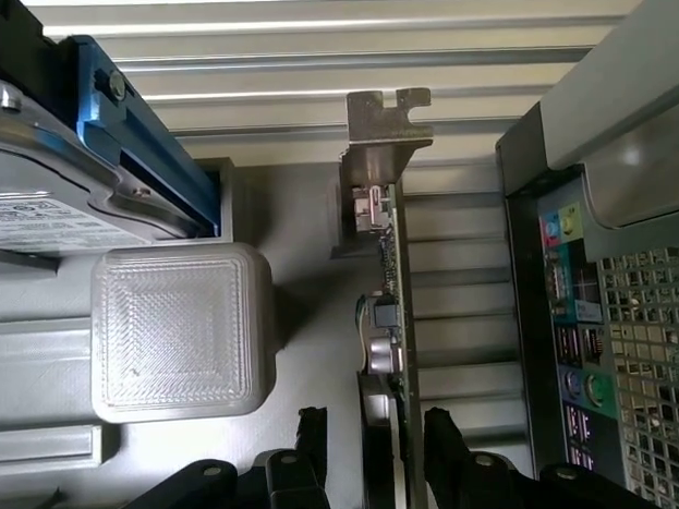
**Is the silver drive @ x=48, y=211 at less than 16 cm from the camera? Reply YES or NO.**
YES

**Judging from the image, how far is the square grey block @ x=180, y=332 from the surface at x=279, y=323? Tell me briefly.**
Just about 14.2 cm.

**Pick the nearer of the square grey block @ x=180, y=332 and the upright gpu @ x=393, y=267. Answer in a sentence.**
The closer one is the square grey block.

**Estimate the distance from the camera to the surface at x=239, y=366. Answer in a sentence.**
The surface at x=239, y=366 sits about 6.8 cm away.

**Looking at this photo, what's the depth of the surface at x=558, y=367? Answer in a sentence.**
It's roughly 19.4 cm from the lens.

